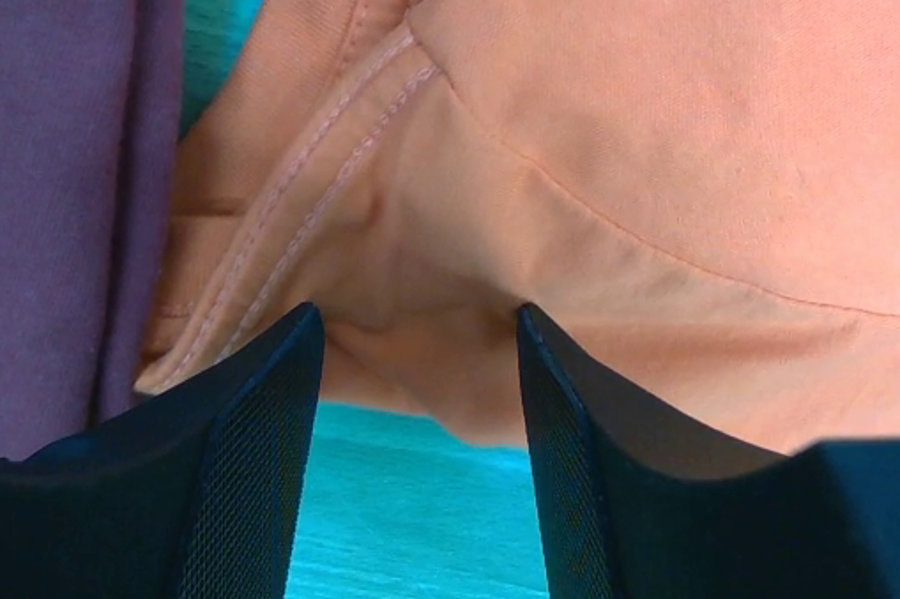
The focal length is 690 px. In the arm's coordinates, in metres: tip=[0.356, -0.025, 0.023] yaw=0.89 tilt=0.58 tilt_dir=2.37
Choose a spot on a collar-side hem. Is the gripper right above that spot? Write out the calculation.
Collar-side hem: pixel (405, 331)
Going straight down, the gripper lands at: (415, 314)
Offset right in the picture ≈ -0.003 m
Offset up in the picture ≈ -0.005 m
Picture right, in the arm's axes = (cos(yaw), sin(yaw)) = (cos(0.89), sin(0.89)) = (0.629, 0.777)
Picture up, in the arm's axes = (-sin(yaw), cos(yaw)) = (-0.777, 0.629)
Move = offset right × picture right + offset up × picture up = -0.003 × (0.629, 0.777) + (-0.005) × (-0.777, 0.629) = (0.002, -0.005) m
Goal = tip + move = (0.356, -0.025) + (0.002, -0.005) = (0.358, -0.030) m
Length of the move = √(0.002² + (-0.005)²) = 0.005 m
Lined up (within 0.02 m)? 0.005 < 0.02, so yes
